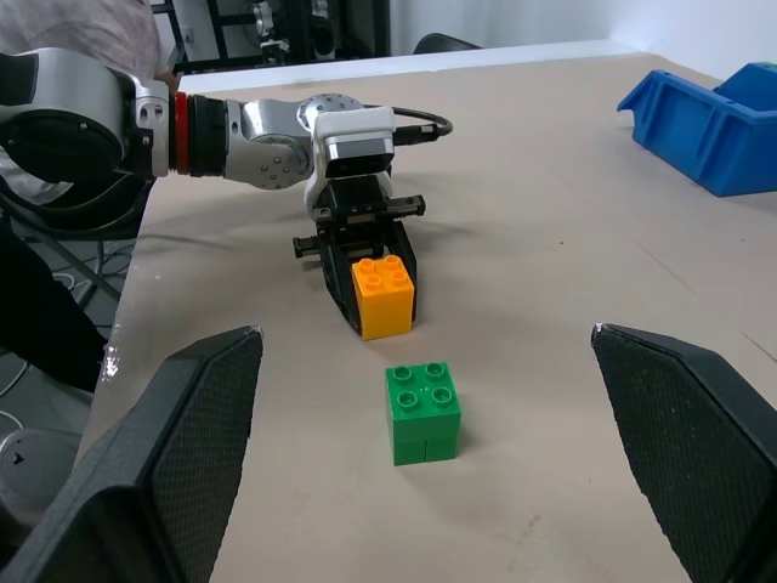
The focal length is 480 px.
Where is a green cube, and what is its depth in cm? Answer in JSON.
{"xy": [421, 401], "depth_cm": 21.8}
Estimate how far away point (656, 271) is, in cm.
35.9
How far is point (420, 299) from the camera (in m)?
0.346
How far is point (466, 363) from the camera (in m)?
0.293
